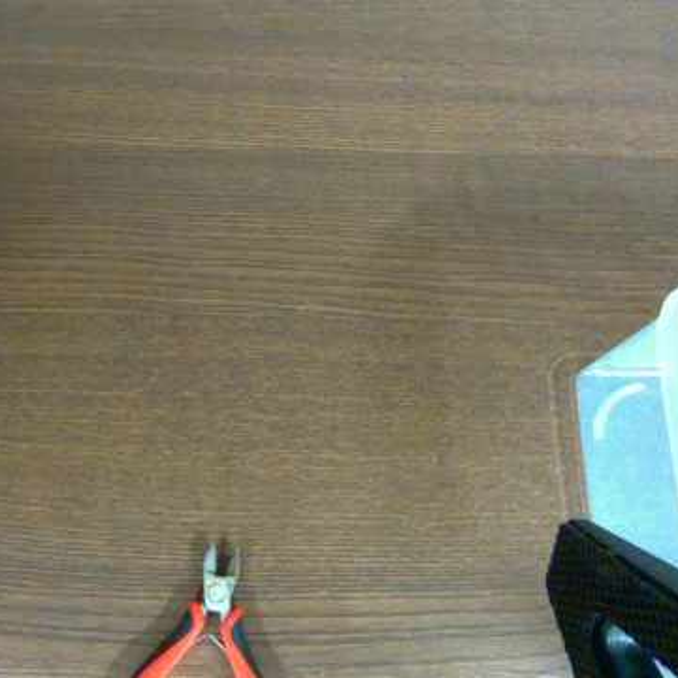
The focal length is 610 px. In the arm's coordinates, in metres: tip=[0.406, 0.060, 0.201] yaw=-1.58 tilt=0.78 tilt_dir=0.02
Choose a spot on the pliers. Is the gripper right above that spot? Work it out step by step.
Pliers: at (215, 601)
Going straight down, the gripper lands at: (273, 550)
Offset right in the image ≈ -0.027 m
Offset up in the image ≈ -0.022 m
Image right, in the arm's axes = (cos(yaw), sin(yaw)) = (cos(-1.58), sin(-1.58)) = (-0.009, -1.000)
Image up, in the arm's axes = (-sin(yaw), cos(yaw)) = (1.000, -0.009)
Move = offset right * image right + offset up * image up = -0.027 * (-0.009, -1.000) + (-0.022) * (1.000, -0.009) = (-0.022, 0.027) m
New position = tip + move = (0.406, 0.060) + (-0.022, 0.027) = (0.384, 0.087) m
Distance to move = sqrt((-0.022)^2 + 0.027^2) = 0.035 m
Lined up (within 0.02 m)? 0.035 >= 0.02, so no
